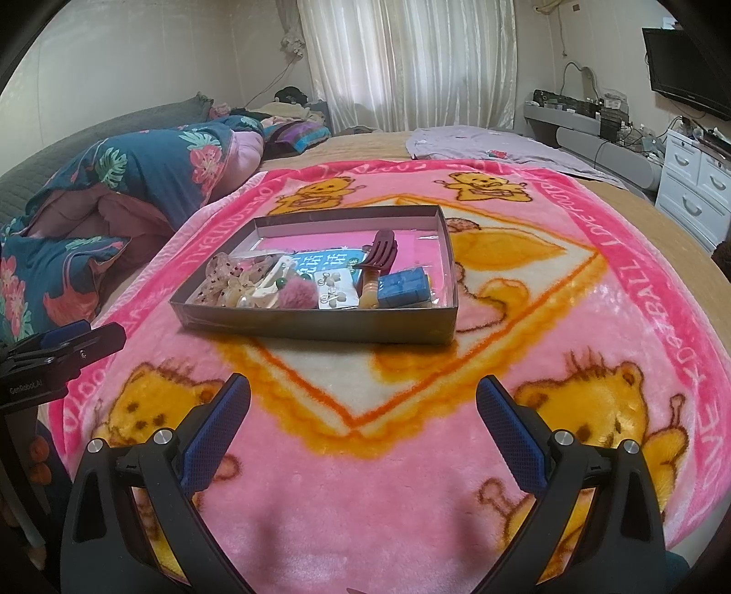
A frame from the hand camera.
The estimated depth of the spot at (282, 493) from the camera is 13.9 cm.
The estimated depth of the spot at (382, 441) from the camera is 16.6 cm.
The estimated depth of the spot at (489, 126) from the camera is 220.2 cm.
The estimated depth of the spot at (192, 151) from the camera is 51.8 cm.
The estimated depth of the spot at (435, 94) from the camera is 207.3 cm.
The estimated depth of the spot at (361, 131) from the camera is 222.5 cm.
